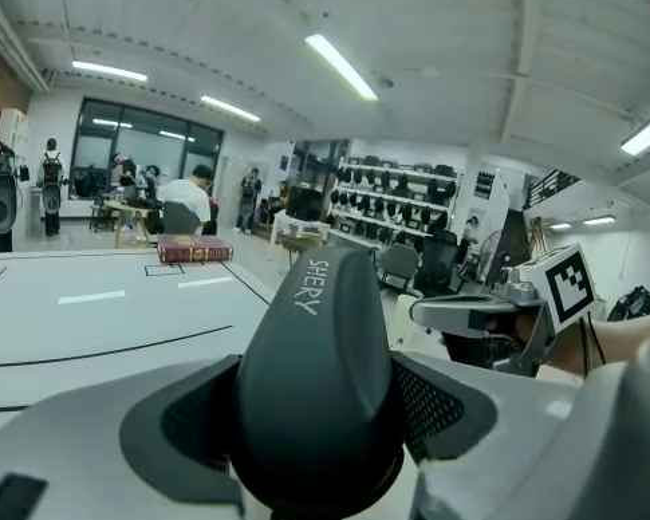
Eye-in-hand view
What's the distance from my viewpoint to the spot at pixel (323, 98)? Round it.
287 centimetres.

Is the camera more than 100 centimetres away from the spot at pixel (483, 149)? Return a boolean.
True

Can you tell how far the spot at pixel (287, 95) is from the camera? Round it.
295 centimetres.

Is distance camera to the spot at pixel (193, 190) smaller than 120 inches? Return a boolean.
True

